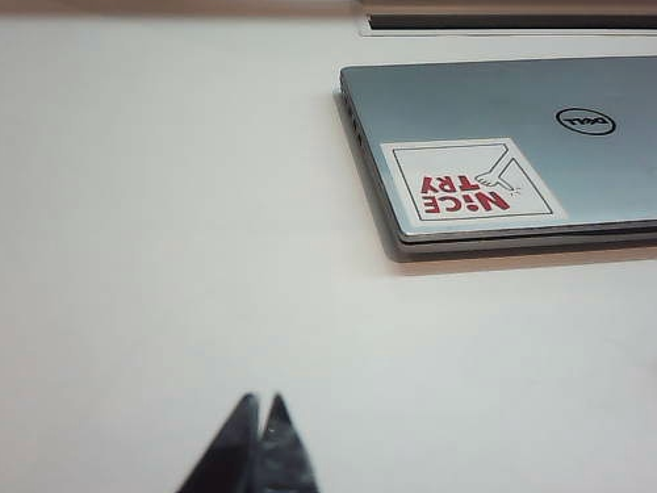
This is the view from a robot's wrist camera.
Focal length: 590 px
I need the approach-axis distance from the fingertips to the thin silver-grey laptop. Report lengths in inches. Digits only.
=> 11.3
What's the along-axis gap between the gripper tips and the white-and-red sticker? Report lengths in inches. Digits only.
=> 9.9
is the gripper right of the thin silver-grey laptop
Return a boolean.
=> False
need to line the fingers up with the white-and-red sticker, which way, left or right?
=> right
